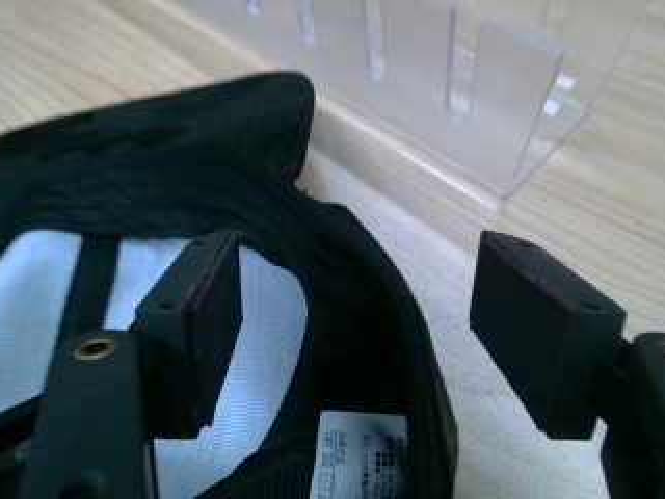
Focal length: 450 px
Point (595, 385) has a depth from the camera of 7.5 cm.
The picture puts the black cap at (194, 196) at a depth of 17.7 cm.
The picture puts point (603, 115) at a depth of 20.2 cm.
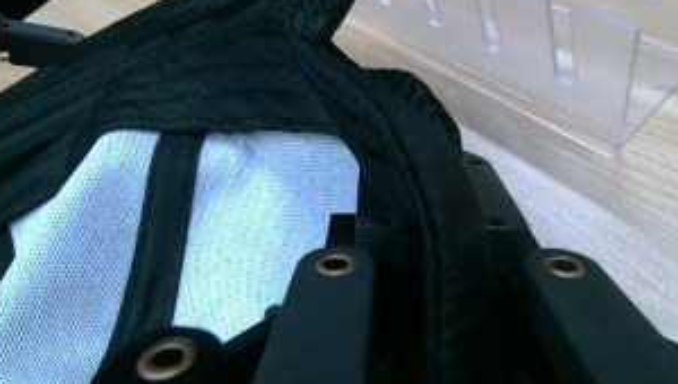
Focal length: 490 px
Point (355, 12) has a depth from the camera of 30.9 cm.
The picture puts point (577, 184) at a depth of 20.3 cm.
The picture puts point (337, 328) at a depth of 6.2 cm.
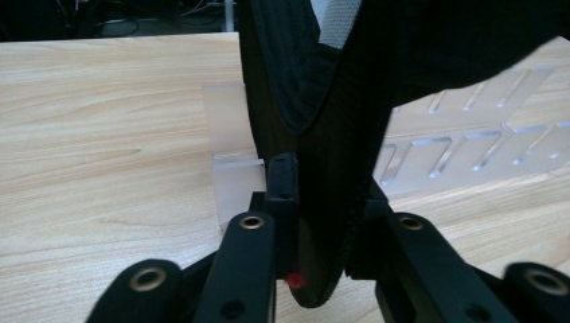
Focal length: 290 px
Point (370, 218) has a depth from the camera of 7.8 cm.
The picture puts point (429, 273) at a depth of 5.5 cm.
